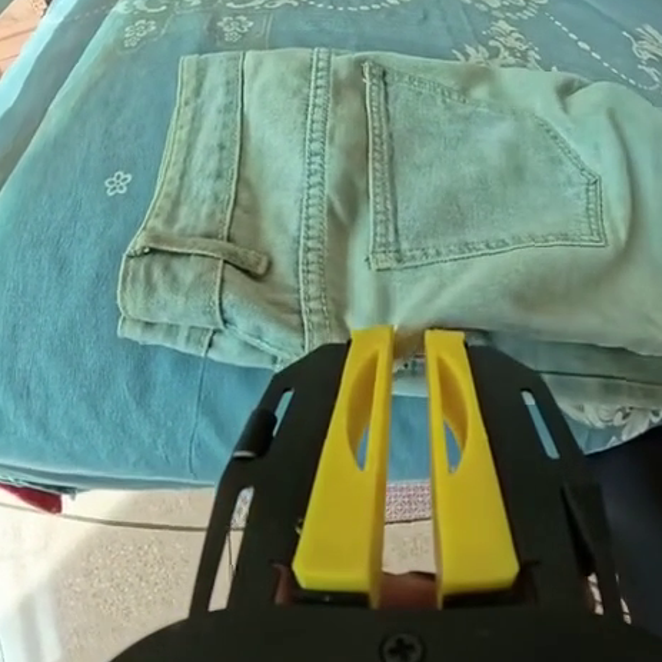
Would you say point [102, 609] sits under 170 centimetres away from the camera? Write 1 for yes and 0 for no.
1
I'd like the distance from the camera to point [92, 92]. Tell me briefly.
About 39.6 centimetres.
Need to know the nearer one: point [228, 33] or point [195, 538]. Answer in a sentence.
It looks like point [228, 33] is nearer.
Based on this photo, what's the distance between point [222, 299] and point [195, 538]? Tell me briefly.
Just about 83.6 centimetres.
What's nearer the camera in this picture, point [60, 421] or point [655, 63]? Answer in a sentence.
Point [60, 421] is closer to the camera.
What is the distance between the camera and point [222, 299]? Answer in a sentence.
I'd estimate 26.1 centimetres.
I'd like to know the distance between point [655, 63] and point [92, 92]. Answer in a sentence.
They're about 96.0 centimetres apart.
